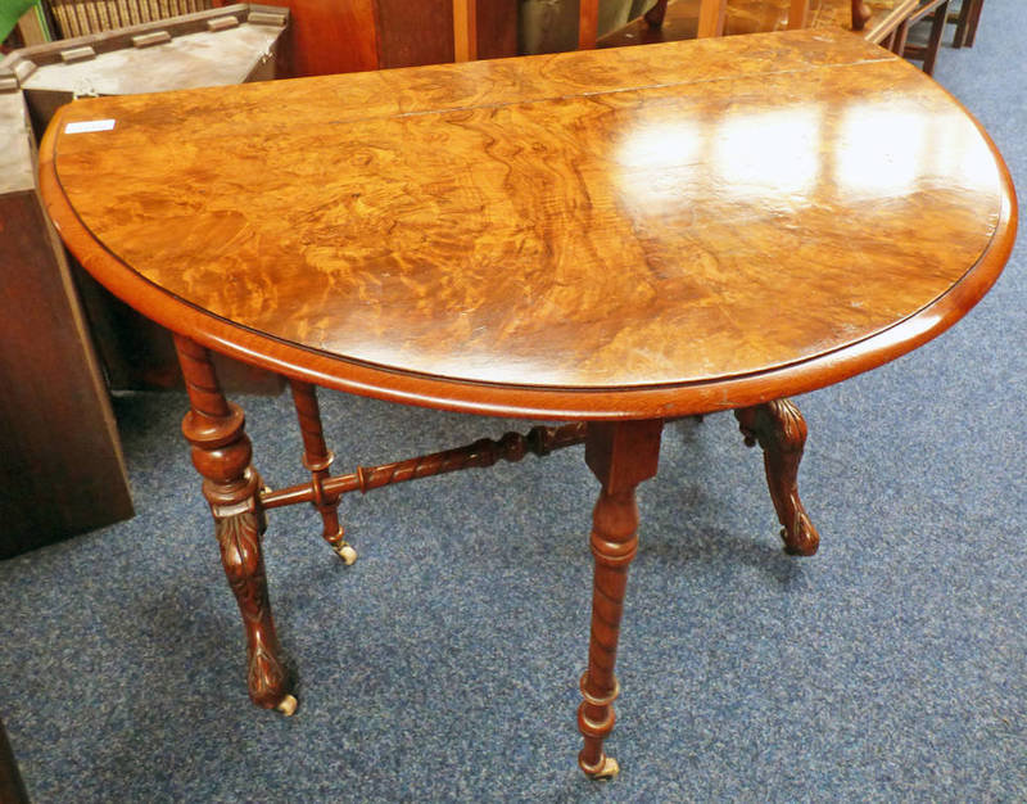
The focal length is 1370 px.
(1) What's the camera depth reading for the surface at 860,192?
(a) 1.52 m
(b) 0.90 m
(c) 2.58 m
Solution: (a)
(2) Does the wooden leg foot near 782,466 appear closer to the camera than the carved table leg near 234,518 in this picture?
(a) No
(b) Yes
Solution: (a)
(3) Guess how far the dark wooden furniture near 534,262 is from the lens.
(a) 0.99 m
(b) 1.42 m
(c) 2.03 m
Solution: (b)
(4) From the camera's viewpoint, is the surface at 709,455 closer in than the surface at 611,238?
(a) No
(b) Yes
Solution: (a)
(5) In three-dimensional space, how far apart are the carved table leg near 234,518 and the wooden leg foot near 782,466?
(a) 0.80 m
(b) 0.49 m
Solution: (a)
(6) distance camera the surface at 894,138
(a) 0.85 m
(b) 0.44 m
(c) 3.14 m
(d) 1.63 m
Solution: (d)
